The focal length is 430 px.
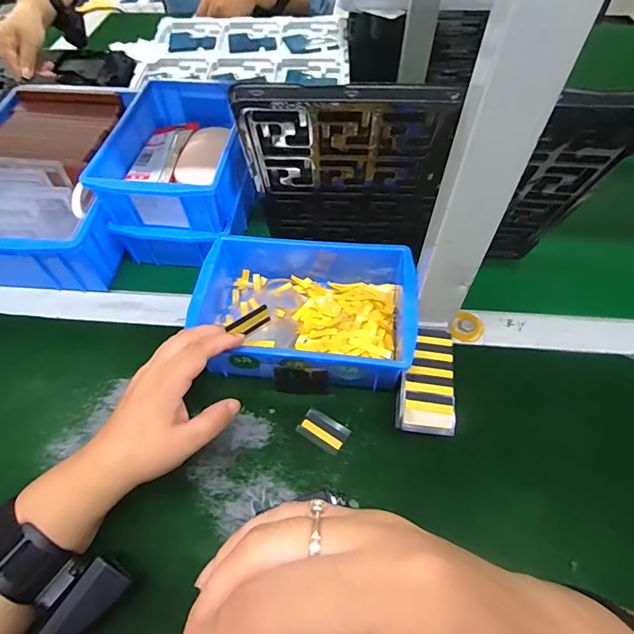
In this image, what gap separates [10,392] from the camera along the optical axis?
1.341 ft

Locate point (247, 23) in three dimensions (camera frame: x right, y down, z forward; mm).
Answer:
(-118, -498, 724)

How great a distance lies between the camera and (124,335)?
43.3 cm

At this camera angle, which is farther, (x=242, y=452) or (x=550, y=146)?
(x=242, y=452)

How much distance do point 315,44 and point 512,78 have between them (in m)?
0.568

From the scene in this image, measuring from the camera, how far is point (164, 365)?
31.7 cm

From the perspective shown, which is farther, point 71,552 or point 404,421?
point 404,421

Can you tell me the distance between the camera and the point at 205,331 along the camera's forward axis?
34.1 cm

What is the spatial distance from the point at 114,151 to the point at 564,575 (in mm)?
556

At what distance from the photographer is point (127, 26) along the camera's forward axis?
954 millimetres

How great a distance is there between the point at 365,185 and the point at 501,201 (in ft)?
0.421

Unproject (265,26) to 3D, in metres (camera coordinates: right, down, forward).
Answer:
(-0.086, -0.488, 0.720)

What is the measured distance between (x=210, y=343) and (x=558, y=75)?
27.4cm

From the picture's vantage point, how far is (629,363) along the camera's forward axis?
42.0 centimetres

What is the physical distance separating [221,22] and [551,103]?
0.700m

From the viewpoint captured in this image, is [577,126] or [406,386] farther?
[406,386]

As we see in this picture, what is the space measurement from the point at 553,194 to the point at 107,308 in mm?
448

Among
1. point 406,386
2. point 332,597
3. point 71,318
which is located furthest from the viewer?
point 71,318

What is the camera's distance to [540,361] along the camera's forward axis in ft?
1.332

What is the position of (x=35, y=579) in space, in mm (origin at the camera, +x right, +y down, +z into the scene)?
(-179, 167, 272)

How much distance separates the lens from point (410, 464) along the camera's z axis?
361mm

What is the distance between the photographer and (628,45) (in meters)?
1.004

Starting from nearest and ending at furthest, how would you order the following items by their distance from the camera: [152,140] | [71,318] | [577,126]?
[577,126] < [71,318] < [152,140]
